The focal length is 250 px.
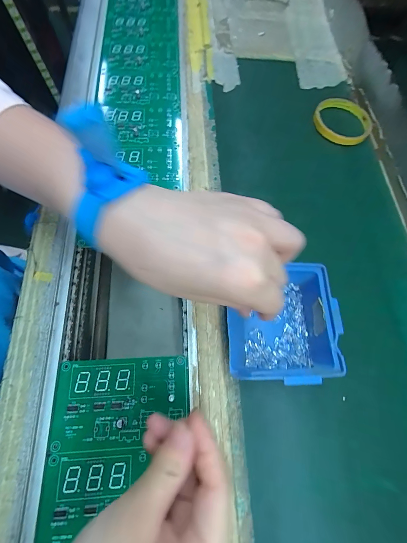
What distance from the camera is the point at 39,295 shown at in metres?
0.262

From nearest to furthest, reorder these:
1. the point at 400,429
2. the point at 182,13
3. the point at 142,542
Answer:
the point at 142,542
the point at 400,429
the point at 182,13

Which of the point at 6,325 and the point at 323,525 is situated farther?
the point at 6,325

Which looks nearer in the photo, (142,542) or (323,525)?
(142,542)

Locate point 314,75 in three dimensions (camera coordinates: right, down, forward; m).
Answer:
(0.188, -0.333, 0.428)

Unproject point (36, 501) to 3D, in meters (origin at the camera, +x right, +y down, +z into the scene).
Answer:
(-0.139, 0.192, 0.210)

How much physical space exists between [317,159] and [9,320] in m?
0.464

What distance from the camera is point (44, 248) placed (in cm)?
28.0

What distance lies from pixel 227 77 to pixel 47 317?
445mm

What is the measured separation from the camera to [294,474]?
22.2cm

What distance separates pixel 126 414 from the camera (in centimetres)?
23.8

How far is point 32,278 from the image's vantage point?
268 millimetres

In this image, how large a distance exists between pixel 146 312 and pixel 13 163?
0.246 m

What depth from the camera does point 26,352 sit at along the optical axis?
243 mm

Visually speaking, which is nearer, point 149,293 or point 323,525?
point 323,525

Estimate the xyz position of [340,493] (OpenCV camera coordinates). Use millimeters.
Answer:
(120, 193, 219)

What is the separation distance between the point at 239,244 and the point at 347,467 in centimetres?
23.8

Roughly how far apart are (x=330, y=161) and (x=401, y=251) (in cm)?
16.8

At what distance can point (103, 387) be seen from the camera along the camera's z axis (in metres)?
0.246

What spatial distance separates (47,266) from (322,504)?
1.132ft

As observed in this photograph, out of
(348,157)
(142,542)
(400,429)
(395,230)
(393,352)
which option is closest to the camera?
(142,542)

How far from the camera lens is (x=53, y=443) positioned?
22.7 cm

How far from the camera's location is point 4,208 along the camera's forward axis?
943 mm
